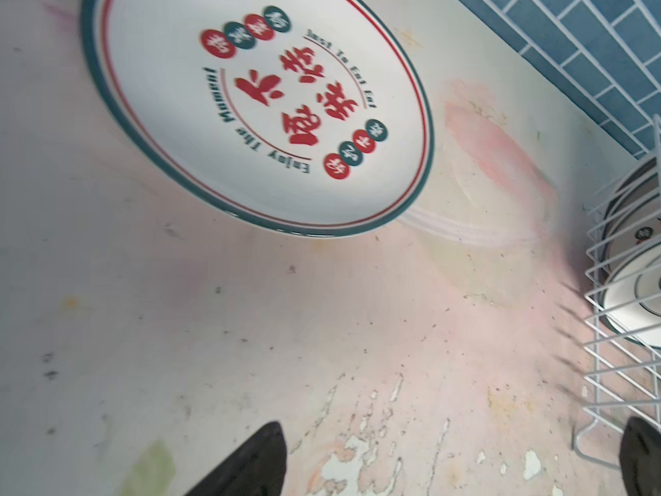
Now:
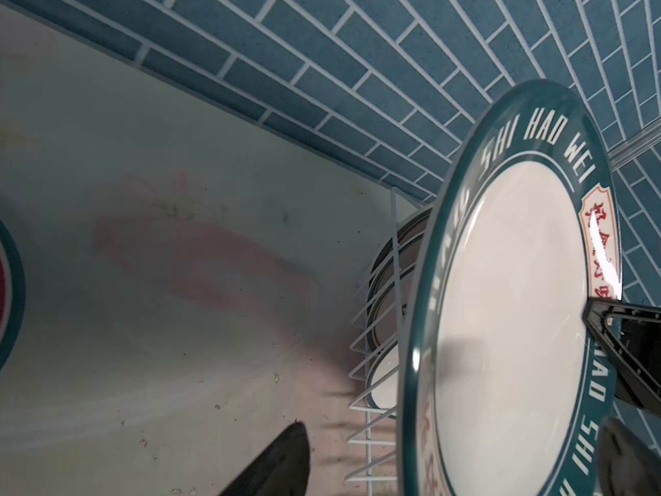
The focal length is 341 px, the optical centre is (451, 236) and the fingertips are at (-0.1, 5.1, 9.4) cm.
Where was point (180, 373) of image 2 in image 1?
[484, 223]
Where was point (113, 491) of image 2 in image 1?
[457, 277]
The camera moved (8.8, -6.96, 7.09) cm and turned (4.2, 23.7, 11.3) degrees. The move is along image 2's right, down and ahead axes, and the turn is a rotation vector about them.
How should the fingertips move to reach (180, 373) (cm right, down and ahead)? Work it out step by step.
Match in image 1: (484, 223)
Lens distortion: small
Corrected for the turn = (484, 223) rotated by (-4.2, -23.7, -11.3) degrees = (339, 256)
Parallax in x = 339 − 180 = 159 px
Pixels from centre = 339 − 451 = -112 px
Depth = (focal length × move right − pixels from centre × move ahead) / parallax = (341 × 8.8 − (-112) × 7.09) / 159 = (3000.8 − (-794.08)) / 159 = 3794.88 / 159 = 23.9 cm
Right of the camera ≈ -19.0 cm
Down from the camera ≈ 8.9 cm
From the fingertips = (right, down, depth) − fingertips = (-19.0, 8.9, 23.9) − (-0.1, 5.1, 9.4) = (-18.9, 3.8, 14.5) cm
Would closing now pinch that exact spot? no
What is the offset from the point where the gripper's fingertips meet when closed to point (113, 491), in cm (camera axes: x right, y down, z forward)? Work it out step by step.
Match in image 1: (457, 277)
Lens distortion: small
Corrected for the turn = (457, 277) rotated by (-4.2, -23.7, -11.3) degrees = (320, 320)
Parallax in x = 320 − 113 = 207 px
Pixels from centre = 320 − 451 = -131 px
Depth = (focal length × move right − pixels from centre × move ahead) / parallax = (341 × 8.8 − (-131) × 7.09) / 207 = (3000.8 − (-928.79)) / 207 = 3929.59 / 207 = 19.0 cm
Right of the camera ≈ -19.0 cm
Down from the camera ≈ 13.3 cm
From the fingertips = (right, down, depth) − fingertips = (-19.0, 13.3, 19.0) − (-0.1, 5.1, 9.4) = (-18.9, 8.2, 9.6) cm
Would closing now pinch that exact spot? no
